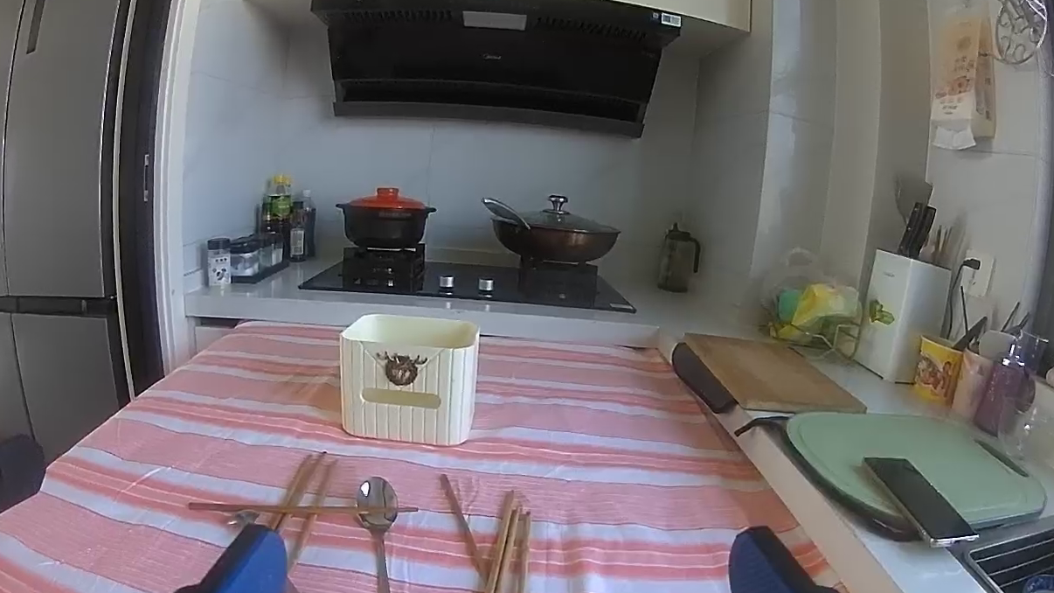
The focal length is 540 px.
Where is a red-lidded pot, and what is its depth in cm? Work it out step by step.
Position in the image: (385, 219)
Opposite edges: (343, 217), (426, 217)
Span in the image = 426 - 343 = 83 px
Physical span ≈ 20.4 cm
Distance = focal length · physical span / span in the image = 540 · 20.4 / 83 = 132.7 cm
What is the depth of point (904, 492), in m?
0.427
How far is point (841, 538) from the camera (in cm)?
42.2
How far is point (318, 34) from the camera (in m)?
1.347
